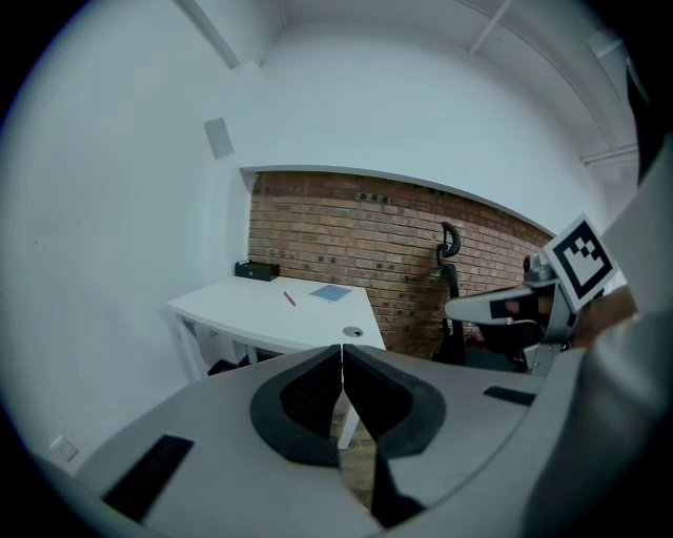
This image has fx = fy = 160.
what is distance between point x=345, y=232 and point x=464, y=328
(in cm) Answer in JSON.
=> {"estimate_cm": 115.1}
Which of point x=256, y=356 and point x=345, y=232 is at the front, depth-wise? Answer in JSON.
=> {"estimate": "point x=345, y=232"}
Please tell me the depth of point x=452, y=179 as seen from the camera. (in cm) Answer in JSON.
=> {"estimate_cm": 71.8}
